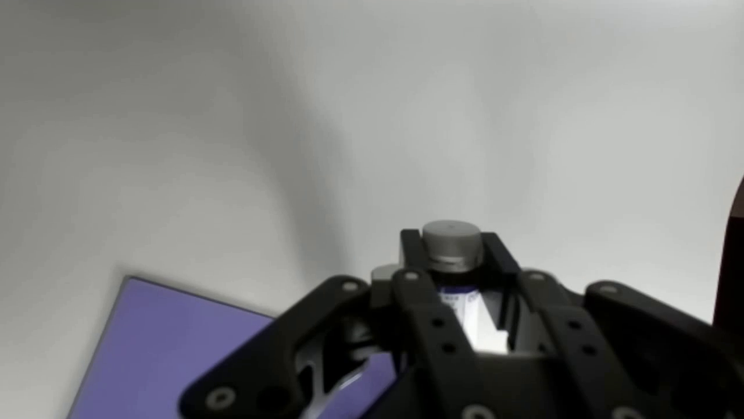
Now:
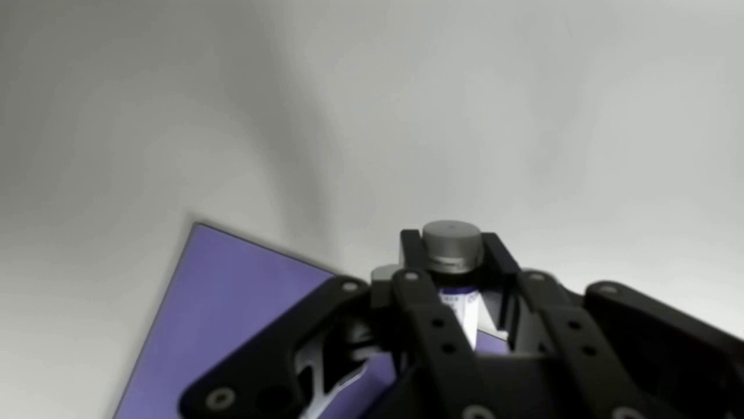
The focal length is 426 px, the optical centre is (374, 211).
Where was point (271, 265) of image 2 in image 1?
[218, 318]
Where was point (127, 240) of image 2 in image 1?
[41, 300]
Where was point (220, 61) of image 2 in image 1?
[152, 89]
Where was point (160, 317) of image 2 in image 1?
[86, 387]
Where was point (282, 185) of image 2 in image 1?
[229, 228]
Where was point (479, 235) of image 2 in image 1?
on the gripper
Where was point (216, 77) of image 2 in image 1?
[147, 107]
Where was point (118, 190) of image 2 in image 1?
[27, 241]
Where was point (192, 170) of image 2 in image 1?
[121, 214]
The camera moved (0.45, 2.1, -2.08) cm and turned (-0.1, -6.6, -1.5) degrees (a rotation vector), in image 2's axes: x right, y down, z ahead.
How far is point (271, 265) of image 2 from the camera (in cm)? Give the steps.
Match in image 1: (218, 318)
Lens distortion: small
Without the rotation = (218, 318) rotated by (0.1, 6.6, 1.5) degrees = (269, 310)
Shift in y = 310 - 265 = 45 px
Pixels from centre = 310 - 211 = 99 px
Depth = (focal length * move down - pixels from centre * move ahead) / shift = (426 * 2.1 - 99 * (-2.08)) / 45 = (894.6 - (-205.92)) / 45 = 1100.52 / 45 = 24.5 cm
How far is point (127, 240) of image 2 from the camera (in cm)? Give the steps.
Match in image 1: (41, 300)
Lens distortion: small
Without the rotation = (41, 300) rotated by (0.1, 6.6, 1.5) degrees = (112, 285)
Shift in y = 285 - 240 = 45 px
Pixels from centre = 285 - 211 = 74 px
Depth = (focal length * move down - pixels from centre * move ahead) / shift = (426 * 2.1 - 74 * (-2.08)) / 45 = (894.6 - (-153.92)) / 45 = 1048.52 / 45 = 23.3 cm
